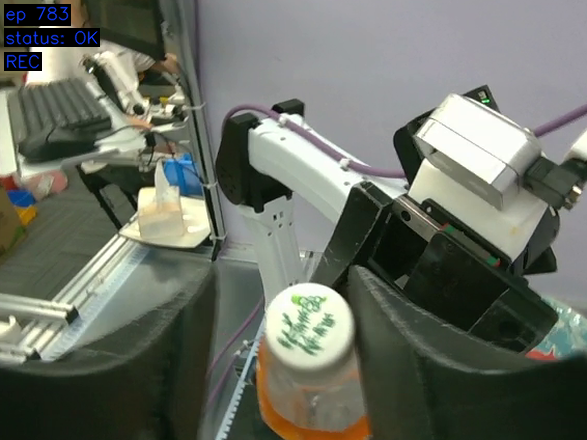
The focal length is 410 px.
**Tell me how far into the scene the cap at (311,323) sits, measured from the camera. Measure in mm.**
about 131 mm

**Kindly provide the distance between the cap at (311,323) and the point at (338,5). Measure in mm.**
about 641 mm

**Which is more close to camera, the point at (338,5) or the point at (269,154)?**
the point at (269,154)

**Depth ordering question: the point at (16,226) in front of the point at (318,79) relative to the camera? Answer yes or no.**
no

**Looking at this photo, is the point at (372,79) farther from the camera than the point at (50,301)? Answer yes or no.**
no

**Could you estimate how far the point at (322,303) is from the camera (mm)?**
about 136 mm

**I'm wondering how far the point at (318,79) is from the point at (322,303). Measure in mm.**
about 647 mm

